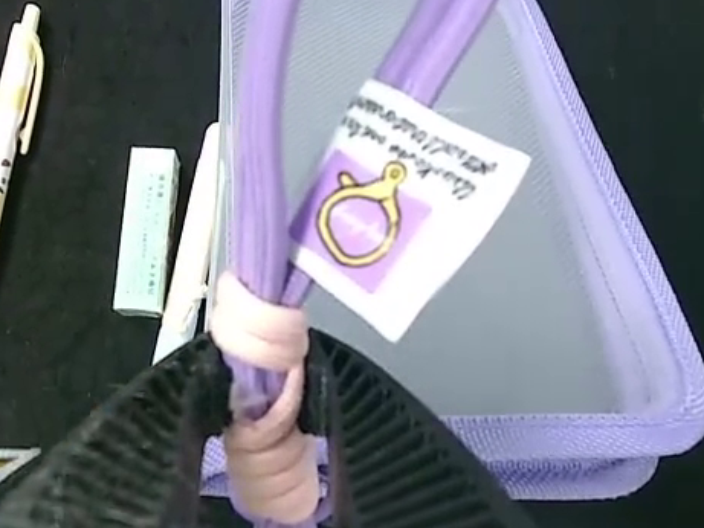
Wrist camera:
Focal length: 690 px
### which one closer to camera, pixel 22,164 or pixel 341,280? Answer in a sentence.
Of the two, pixel 22,164 and pixel 341,280, the one nearest the camera is pixel 341,280.

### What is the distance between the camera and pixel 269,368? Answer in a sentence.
From the viewpoint of this photo, pixel 269,368 is 11.8 cm away.

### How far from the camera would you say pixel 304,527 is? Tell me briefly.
The scene depth at pixel 304,527 is 13.5 cm.

